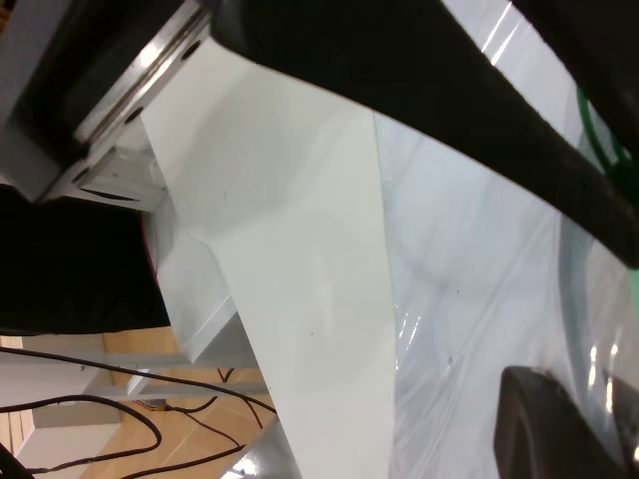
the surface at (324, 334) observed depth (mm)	371
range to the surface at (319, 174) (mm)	391
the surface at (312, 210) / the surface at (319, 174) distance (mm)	24
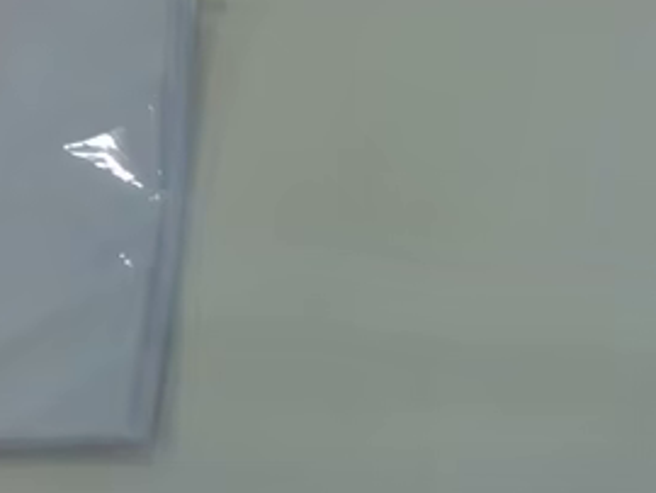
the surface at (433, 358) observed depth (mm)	529
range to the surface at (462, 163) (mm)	579
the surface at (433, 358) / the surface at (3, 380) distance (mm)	154
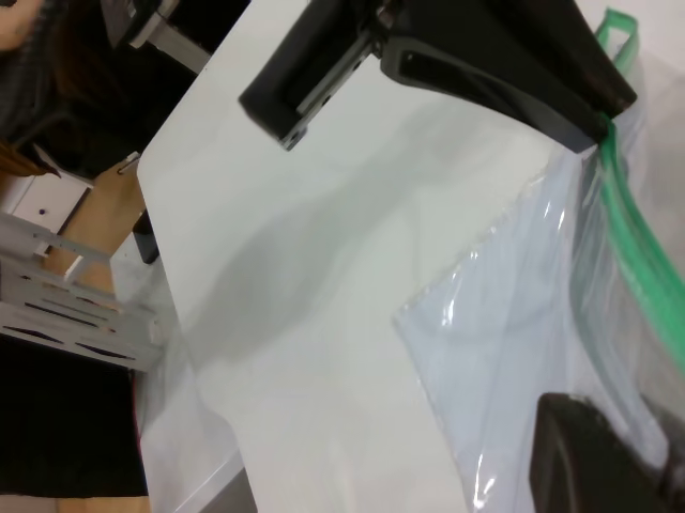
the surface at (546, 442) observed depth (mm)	108
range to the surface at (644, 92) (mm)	375
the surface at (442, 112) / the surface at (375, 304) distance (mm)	150
